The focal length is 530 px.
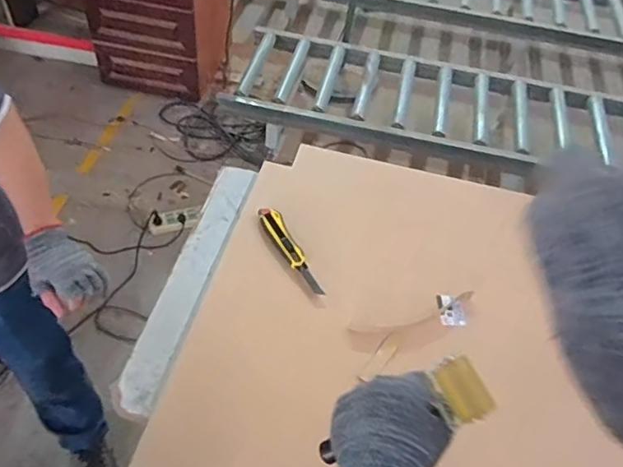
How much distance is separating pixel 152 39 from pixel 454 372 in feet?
7.405

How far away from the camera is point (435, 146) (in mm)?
2157

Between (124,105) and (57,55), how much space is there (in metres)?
0.492

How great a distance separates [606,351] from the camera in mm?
301

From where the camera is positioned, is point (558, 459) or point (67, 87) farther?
point (67, 87)

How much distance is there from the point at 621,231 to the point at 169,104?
243.2 cm

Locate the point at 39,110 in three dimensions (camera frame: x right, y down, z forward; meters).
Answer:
(-1.247, -0.563, 2.427)

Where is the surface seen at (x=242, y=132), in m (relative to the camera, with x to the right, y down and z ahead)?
(-0.312, -0.452, 2.410)

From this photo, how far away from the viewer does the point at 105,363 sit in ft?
5.312

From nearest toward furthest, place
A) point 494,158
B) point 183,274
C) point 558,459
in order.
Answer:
point 558,459 → point 183,274 → point 494,158

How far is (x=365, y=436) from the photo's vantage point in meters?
0.465

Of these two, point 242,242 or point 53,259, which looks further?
point 242,242

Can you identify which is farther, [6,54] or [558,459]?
[6,54]

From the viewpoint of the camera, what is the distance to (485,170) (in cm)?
221.1

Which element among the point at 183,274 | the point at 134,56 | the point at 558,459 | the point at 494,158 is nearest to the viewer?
the point at 558,459

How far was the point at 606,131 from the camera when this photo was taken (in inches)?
92.94

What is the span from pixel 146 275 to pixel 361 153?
101.7 centimetres

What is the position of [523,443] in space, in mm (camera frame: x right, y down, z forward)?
(315, 313, 795)

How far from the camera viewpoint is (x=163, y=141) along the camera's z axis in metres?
2.338

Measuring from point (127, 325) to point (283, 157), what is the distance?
966 millimetres

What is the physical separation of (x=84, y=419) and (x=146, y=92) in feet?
5.268

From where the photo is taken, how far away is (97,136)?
2.255 meters

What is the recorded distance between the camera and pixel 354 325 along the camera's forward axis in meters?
0.865
